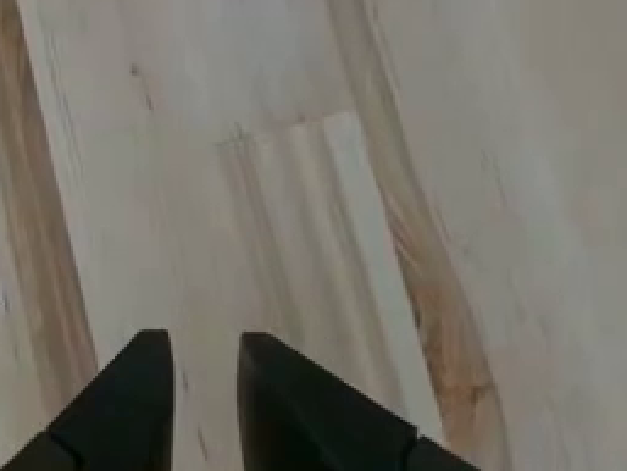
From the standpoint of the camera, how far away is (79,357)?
8.74 inches

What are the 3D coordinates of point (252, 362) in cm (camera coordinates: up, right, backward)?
(-1.6, -0.8, -9.7)

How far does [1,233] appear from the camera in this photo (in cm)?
22.5

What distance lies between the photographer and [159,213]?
0.743 feet

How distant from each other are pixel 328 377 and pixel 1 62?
0.184 metres

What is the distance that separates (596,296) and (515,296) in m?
0.020

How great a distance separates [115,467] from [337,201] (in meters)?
0.166

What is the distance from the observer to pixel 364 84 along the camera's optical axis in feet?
0.758

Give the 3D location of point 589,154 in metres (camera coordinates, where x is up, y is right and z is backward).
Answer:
(0.021, 0.070, -0.230)

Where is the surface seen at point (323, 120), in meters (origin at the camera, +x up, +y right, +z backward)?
(0.032, 0.002, -0.230)

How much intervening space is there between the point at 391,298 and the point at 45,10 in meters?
0.134

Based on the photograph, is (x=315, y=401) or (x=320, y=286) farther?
(x=320, y=286)

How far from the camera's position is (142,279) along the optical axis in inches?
8.85

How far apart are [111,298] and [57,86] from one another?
67 millimetres

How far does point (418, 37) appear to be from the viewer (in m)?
0.232

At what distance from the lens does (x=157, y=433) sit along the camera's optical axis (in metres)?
0.076

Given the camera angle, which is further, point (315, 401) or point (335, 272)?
point (335, 272)

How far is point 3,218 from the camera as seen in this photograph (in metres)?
0.226

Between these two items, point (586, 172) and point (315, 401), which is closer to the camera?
point (315, 401)

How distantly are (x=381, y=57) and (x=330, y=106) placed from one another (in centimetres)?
1.9

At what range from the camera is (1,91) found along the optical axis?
0.752ft
